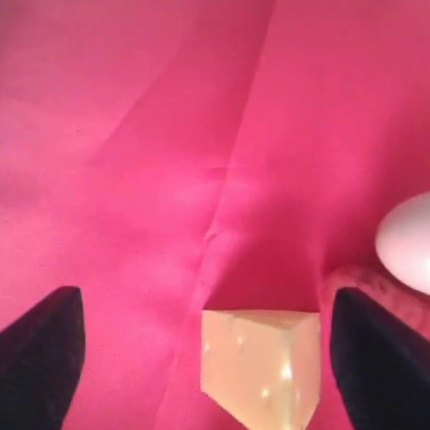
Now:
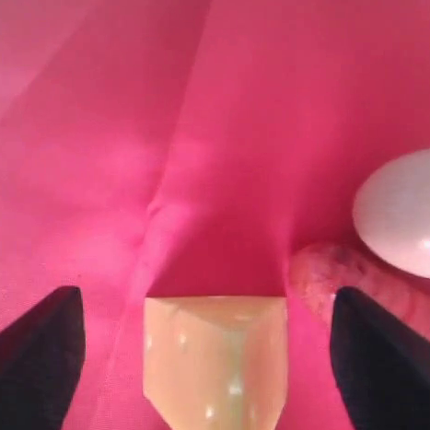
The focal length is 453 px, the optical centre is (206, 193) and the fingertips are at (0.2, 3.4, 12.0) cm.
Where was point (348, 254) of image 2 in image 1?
[371, 276]
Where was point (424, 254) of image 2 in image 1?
out of view
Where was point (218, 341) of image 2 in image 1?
[272, 338]
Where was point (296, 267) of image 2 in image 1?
[329, 286]
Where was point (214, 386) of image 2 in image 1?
[268, 373]
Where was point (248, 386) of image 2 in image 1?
[294, 374]
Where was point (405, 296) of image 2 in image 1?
[419, 311]
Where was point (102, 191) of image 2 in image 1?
[168, 220]
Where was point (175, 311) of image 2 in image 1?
[232, 319]
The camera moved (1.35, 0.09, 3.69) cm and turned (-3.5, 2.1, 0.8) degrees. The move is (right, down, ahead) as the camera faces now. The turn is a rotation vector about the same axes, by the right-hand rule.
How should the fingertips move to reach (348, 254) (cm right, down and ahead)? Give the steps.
Match in image 1: (371, 276)
Lens distortion: small
Without the rotation = (371, 276) rotated by (3.5, -2.1, -0.8) degrees = (352, 245)
Parallax in y = 245 - 254 = -9 px, too small to triangulate
Depth by eye: about 14.5 cm
Right of the camera = (x - centre x) * depth / focal length = (348 - 206) * 14.5 / 453 = 4.5 cm
Down from the camera = (y - centre y) * depth / focal length = (254 - 193) * 14.5 / 453 = 2.0 cm
Offset = (right, down, depth) - fingertips = (4.5, 2.0, 14.5) - (0.2, 3.4, 12.0) = (4.3, -1.4, 2.5) cm
Between the fingers? no
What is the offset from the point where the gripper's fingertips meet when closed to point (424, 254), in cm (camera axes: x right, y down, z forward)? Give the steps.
Match in image 1: out of view, so can't triangulate
Depth by eye: about 13.5 cm
Right of the camera = (x - centre x) * depth / focal length = (424 - 206) * 13.5 / 453 = 6.5 cm
Down from the camera = (y - centre y) * depth / focal length = (254 - 193) * 13.5 / 453 = 1.8 cm
Offset = (right, down, depth) - fingertips = (6.5, 1.8, 13.5) - (0.2, 3.4, 12.0) = (6.3, -1.6, 1.5) cm
Between the fingers? no
